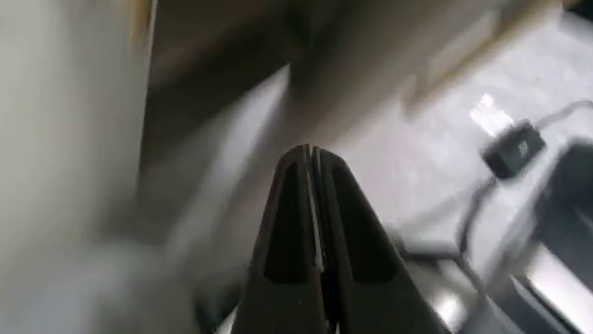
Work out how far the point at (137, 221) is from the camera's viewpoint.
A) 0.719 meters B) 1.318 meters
A)
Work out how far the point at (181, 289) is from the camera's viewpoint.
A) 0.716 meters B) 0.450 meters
A)
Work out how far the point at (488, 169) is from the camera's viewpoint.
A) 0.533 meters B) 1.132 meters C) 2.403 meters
B)
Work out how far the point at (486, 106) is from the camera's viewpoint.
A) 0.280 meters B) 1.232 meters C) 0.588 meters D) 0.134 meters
B)
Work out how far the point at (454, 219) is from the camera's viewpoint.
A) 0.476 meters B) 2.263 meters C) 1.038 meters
C)
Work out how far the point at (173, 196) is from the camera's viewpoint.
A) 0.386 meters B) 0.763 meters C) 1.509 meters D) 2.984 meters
B)
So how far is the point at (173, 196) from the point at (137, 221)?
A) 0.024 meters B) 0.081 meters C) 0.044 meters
B)
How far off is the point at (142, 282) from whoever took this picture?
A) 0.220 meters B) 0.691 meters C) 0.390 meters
B)
